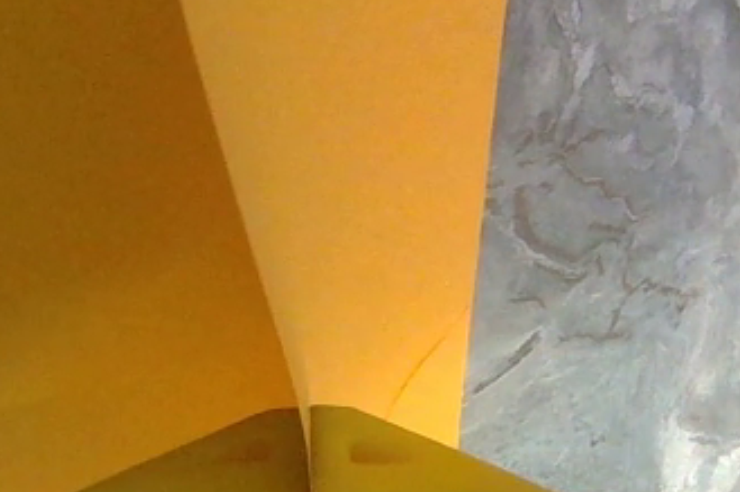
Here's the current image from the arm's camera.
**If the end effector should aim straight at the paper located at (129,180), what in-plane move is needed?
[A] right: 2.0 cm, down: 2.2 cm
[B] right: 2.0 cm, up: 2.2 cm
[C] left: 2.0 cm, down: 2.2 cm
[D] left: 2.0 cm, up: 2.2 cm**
[D] left: 2.0 cm, up: 2.2 cm

